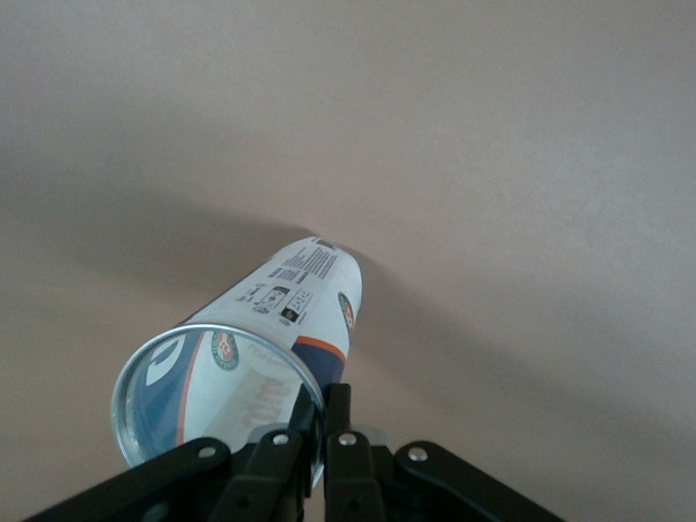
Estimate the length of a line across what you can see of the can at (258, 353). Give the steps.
Physical span ~ 7.6 cm
Edge pixels: (141, 346), (345, 359)
Span in pixels = sqrt((345 - 141)**2 + (359 - 346)**2) = 204 px
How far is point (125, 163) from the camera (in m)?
0.340
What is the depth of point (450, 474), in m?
0.104
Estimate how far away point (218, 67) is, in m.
0.320
